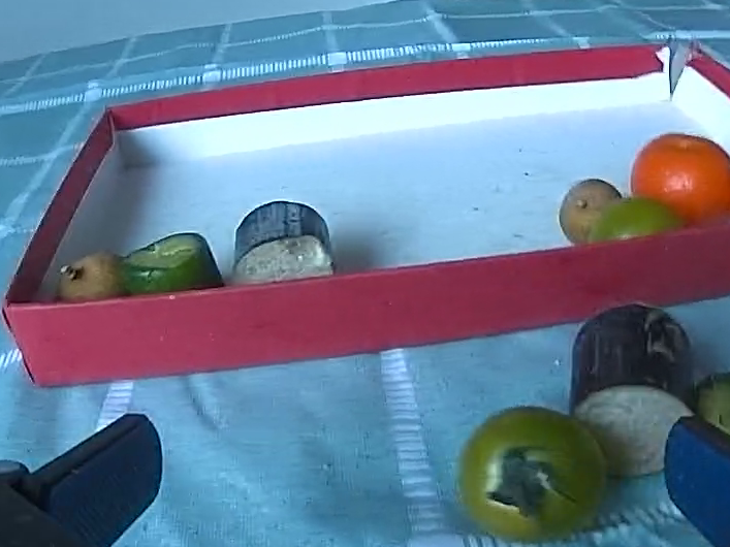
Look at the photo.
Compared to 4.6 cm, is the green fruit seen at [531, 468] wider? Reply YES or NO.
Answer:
NO.
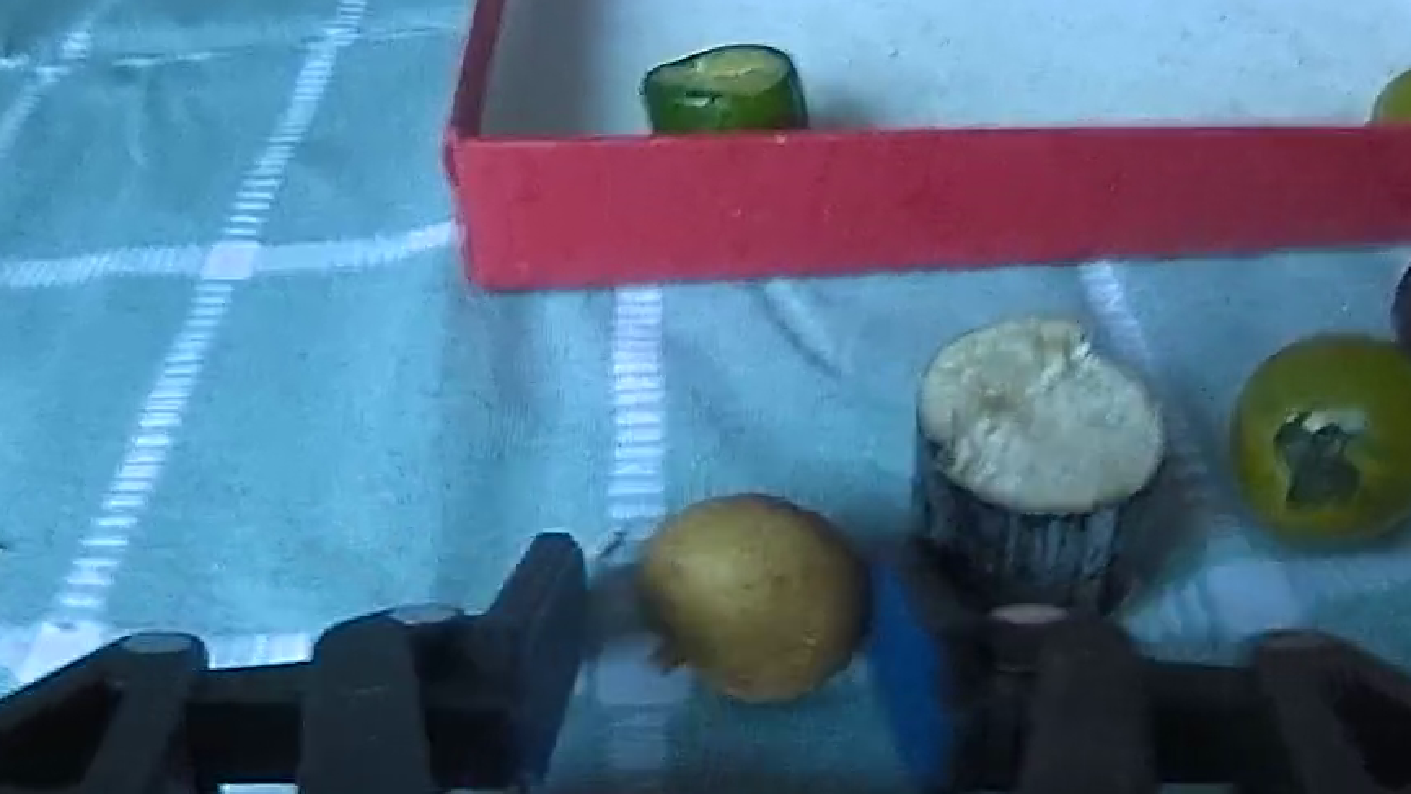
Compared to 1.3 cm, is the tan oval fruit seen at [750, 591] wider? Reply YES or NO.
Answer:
YES.
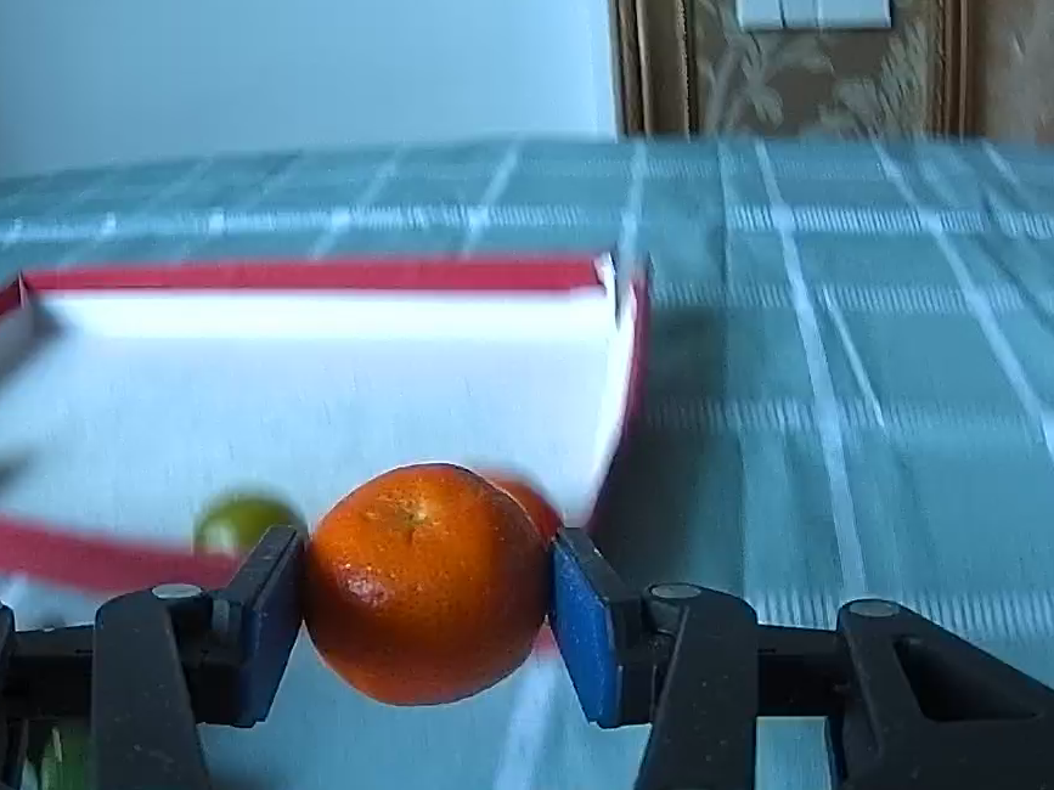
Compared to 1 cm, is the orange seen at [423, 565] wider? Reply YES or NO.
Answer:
YES.
